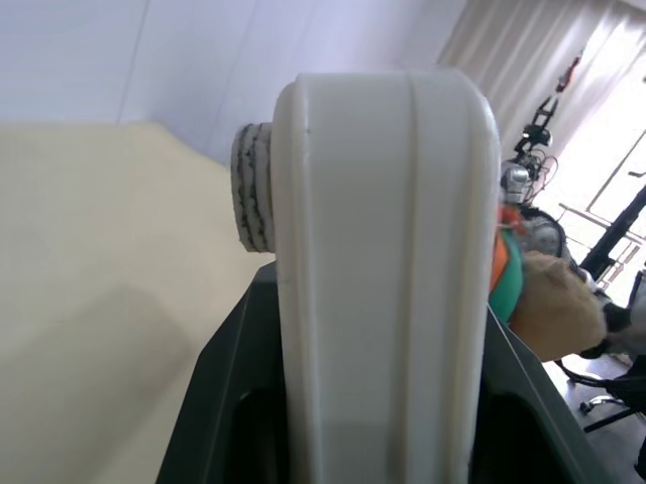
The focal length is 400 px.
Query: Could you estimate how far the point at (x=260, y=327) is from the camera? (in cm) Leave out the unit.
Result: 6.8
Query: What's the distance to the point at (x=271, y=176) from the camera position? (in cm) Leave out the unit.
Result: 6.4
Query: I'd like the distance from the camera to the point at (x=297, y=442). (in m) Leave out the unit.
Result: 0.061
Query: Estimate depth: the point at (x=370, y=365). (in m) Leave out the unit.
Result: 0.059
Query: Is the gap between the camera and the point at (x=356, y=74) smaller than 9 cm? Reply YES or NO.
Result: YES
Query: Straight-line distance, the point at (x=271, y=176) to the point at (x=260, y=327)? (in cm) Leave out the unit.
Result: 2.5
